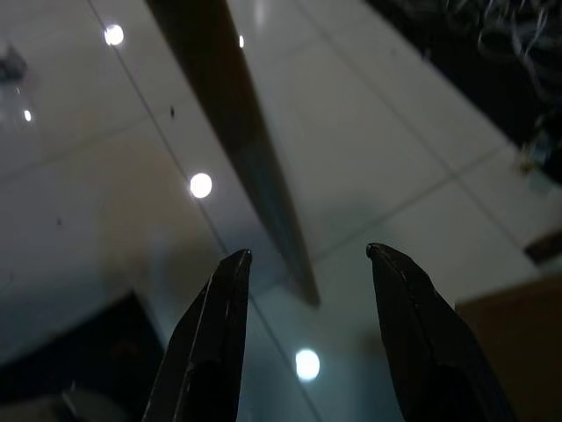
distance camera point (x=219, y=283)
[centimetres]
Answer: Approximately 8.9 cm.
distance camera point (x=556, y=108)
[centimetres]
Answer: Approximately 96.8 cm.
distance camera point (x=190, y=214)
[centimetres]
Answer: Approximately 86.2 cm.
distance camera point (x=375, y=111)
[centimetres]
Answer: Approximately 96.9 cm.
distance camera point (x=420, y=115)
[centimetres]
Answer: Approximately 97.1 cm.
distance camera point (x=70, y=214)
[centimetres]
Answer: Approximately 87.4 cm.
